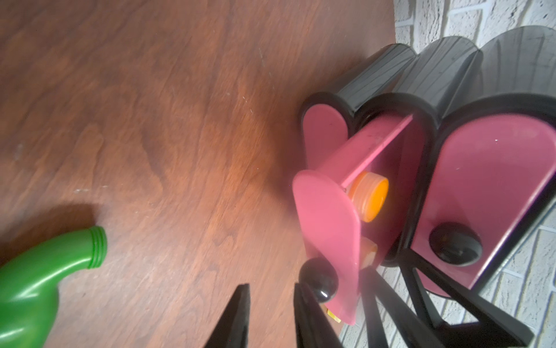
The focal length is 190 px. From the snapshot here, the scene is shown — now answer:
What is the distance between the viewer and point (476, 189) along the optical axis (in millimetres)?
138

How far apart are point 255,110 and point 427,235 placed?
0.18 m

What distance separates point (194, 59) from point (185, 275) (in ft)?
0.50

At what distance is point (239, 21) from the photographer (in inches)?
5.42

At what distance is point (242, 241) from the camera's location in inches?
7.87

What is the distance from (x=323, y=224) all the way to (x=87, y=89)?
14.7 cm

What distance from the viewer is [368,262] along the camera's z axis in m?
0.17

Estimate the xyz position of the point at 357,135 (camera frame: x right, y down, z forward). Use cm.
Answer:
(6.2, -2.9, 14.4)

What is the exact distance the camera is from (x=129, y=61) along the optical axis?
10.1 centimetres

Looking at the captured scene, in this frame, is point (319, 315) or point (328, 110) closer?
point (319, 315)

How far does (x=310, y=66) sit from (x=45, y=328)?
0.835ft

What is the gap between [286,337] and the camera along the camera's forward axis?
351 mm

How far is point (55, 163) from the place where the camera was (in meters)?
0.09

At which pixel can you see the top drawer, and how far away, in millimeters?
(487,168), 129 millimeters

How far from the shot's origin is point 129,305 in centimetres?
13.3

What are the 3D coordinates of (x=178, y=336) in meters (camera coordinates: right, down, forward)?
(-0.085, 0.132, 0.172)

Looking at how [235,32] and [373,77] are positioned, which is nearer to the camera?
[235,32]

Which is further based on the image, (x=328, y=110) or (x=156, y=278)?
(x=328, y=110)
